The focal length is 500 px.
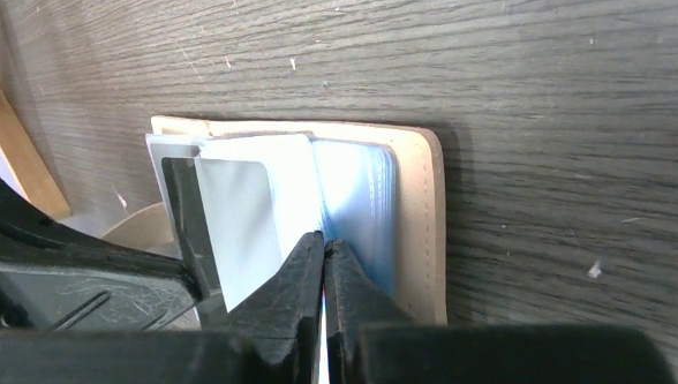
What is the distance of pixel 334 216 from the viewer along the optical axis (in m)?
0.140

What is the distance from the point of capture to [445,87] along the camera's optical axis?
109mm

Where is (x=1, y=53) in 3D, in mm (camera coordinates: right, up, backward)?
(-274, 113, -398)

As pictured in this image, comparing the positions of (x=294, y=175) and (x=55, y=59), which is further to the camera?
(x=55, y=59)

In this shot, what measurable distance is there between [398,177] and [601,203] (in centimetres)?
4.6

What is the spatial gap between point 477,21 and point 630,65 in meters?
0.029

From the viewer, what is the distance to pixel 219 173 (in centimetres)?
17.4

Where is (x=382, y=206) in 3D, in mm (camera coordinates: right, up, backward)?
(11, -4, -125)

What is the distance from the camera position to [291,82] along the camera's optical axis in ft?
0.481

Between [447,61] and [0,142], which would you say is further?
[0,142]

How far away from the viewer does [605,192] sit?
0.092m

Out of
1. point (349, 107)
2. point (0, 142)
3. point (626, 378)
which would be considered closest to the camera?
point (626, 378)

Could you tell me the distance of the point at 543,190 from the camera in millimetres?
101

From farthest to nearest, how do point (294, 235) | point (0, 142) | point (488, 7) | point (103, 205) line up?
point (0, 142) > point (103, 205) > point (294, 235) > point (488, 7)

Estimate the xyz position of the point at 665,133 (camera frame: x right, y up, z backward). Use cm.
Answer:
(5.4, 1.0, -8.2)

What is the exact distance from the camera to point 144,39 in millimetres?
206

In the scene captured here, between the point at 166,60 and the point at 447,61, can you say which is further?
the point at 166,60

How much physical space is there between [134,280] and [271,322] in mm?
128

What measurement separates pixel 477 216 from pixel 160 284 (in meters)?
0.129

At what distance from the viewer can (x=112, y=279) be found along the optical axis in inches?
7.52

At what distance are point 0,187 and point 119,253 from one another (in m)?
0.074

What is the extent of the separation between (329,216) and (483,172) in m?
0.049

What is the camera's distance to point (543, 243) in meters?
0.105
